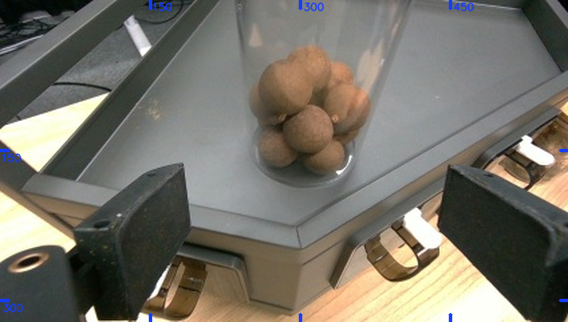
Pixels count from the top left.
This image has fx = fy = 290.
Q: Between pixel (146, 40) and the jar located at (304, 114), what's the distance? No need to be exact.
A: From pixel (146, 40) to the jar located at (304, 114) it is 1736 mm.
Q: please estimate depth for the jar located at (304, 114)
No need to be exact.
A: As far as I can tell, the jar located at (304, 114) is 159 mm from the camera.
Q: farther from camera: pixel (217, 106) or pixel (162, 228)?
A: Between pixel (217, 106) and pixel (162, 228), the more distant from the lens is pixel (217, 106).
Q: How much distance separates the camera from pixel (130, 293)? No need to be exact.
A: Pixel (130, 293) sits 66 mm from the camera.
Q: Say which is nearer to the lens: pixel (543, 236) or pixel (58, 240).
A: Between pixel (543, 236) and pixel (58, 240), the one that comes first in depth is pixel (543, 236).
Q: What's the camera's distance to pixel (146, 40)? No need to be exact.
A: Along the camera's viewing axis, pixel (146, 40) is 1583 mm out.
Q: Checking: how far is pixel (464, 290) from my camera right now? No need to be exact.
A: The camera sees pixel (464, 290) at a depth of 264 mm.
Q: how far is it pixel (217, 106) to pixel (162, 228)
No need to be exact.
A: Pixel (162, 228) lies at a distance from pixel (217, 106) of about 175 mm.
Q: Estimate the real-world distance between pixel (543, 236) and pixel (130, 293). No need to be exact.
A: The Euclidean distance from pixel (543, 236) to pixel (130, 293) measures 93 mm.
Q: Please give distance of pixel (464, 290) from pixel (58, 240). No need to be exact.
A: The actual distance between pixel (464, 290) and pixel (58, 240) is close to 362 mm.
